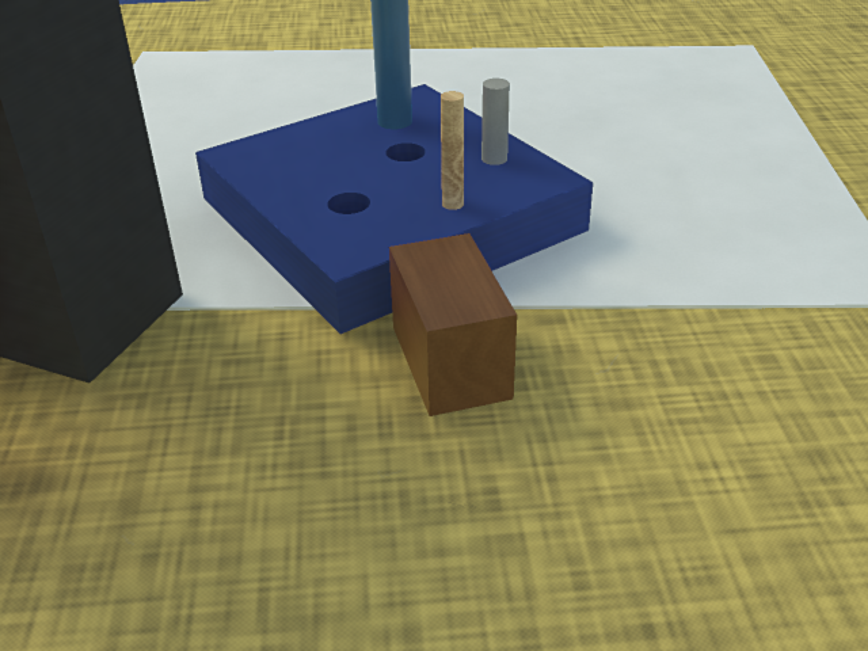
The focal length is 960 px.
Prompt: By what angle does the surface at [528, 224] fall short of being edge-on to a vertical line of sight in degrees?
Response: Approximately 0°.

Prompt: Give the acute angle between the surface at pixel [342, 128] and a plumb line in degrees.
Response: Approximately 90°.

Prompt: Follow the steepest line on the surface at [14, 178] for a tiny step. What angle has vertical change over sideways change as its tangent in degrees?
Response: Approximately 90°.

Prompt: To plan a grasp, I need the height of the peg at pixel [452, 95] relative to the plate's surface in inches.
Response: Approximately 1.7 inches.

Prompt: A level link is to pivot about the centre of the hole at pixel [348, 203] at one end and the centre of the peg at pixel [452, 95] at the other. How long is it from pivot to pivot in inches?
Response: Approximately 1.6 inches.

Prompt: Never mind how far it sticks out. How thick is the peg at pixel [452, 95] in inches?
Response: Approximately 0.3 inches.

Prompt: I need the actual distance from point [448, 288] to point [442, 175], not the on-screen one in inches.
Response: Approximately 2.7 inches.

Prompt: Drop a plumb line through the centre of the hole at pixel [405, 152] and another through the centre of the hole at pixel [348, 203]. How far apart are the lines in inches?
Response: Approximately 1.8 inches.

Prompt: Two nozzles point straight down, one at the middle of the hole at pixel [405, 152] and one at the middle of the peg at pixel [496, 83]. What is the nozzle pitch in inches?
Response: Approximately 1.5 inches.

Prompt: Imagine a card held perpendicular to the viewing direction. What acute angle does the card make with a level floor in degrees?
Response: Approximately 52°.

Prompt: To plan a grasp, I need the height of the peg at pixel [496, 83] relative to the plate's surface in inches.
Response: Approximately 1.3 inches.

